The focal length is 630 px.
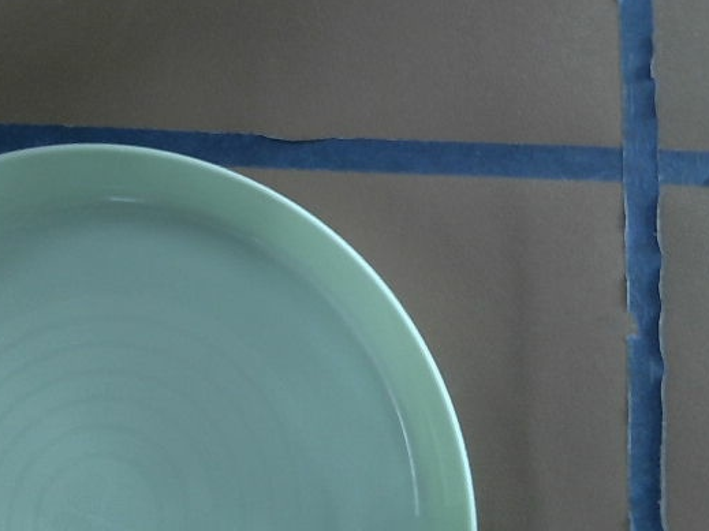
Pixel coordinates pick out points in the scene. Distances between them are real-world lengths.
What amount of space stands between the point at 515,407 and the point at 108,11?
0.159 metres

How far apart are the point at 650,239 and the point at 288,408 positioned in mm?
106

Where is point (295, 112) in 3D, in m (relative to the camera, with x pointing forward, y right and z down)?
(0.177, -0.016, -0.043)

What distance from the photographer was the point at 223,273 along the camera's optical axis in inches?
6.59

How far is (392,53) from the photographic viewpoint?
178 mm

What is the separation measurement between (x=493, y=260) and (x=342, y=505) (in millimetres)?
74

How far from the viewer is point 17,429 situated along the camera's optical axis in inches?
6.56

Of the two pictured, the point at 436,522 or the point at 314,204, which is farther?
the point at 314,204

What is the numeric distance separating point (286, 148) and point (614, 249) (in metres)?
0.094

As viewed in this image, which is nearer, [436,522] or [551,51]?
[436,522]

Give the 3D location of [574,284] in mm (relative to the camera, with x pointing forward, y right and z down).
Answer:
(168, 59, 5)

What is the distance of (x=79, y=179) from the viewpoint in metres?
0.165

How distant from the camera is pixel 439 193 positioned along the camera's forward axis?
173 millimetres

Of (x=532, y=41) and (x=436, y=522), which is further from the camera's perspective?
(x=532, y=41)

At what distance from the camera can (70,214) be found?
0.168m

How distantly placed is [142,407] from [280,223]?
59 millimetres

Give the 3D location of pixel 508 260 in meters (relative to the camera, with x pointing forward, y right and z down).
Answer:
(0.169, 0.042, -0.001)

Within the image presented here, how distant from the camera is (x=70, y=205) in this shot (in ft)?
0.551

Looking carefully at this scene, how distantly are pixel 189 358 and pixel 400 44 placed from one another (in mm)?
104

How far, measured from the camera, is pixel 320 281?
0.164 metres

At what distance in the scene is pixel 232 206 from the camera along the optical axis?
0.164 m
